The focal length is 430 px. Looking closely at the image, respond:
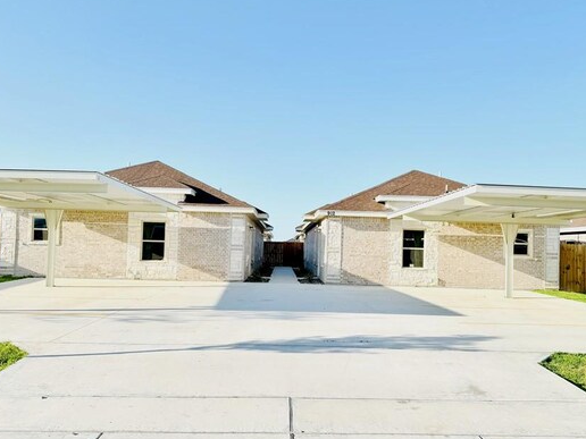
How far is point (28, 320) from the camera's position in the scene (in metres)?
8.50

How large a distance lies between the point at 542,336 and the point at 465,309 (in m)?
3.60

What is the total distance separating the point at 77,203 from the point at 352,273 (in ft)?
35.5

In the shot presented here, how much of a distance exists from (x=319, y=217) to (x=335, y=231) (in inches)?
59.5

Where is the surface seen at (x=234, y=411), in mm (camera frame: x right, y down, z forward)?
(-577, 1900, 4267)

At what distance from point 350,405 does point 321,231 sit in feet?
53.4

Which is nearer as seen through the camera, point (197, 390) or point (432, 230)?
point (197, 390)

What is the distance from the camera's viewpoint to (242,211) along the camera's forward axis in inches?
719

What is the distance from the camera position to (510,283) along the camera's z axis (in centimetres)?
1528

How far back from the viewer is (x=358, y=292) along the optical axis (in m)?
15.4

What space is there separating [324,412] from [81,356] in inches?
145

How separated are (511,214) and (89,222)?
53.4 feet

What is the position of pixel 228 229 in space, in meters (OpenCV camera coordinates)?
(-2.69, 0.44, 18.30)

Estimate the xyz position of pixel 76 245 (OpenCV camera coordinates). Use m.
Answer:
(-9.00, 1.10, 18.21)

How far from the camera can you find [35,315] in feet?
29.7

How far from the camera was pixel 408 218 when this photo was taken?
16.9 meters

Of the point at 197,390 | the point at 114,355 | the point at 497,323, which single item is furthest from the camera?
the point at 497,323

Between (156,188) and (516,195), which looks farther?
(156,188)

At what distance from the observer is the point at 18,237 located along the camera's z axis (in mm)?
18329

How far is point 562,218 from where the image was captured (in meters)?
14.8

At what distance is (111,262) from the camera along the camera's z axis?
59.5 feet

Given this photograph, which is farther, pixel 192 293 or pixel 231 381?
pixel 192 293

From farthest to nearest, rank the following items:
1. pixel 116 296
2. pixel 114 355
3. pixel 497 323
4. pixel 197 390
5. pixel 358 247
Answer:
pixel 358 247, pixel 116 296, pixel 497 323, pixel 114 355, pixel 197 390
